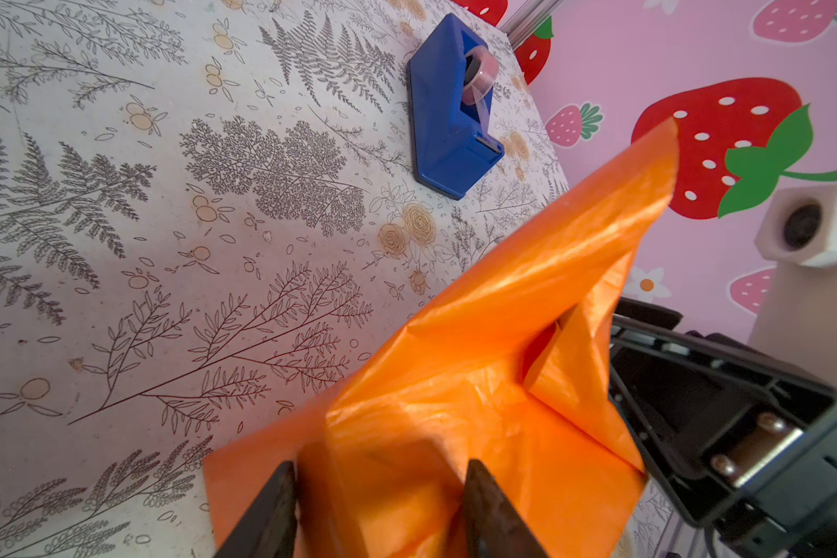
Reading the camera's view from left to right, is the gripper reached after the blue tape dispenser?
Options: yes | no
no
Viewing the camera frame through a mirror by mistake, on which side of the gripper would the blue tape dispenser seem to be, left or right?
Options: right | left
left
